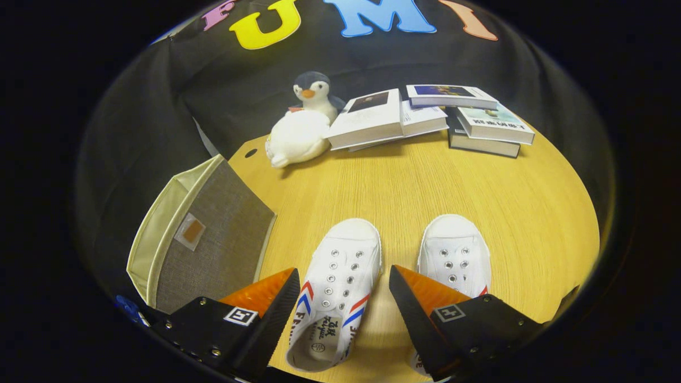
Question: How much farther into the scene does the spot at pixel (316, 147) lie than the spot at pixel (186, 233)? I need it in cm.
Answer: Around 25.0 cm, I think.

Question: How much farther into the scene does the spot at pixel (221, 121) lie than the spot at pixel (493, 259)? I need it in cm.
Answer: Around 57.6 cm, I think.

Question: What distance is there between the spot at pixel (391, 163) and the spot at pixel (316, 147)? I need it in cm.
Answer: My estimate is 16.9 cm.

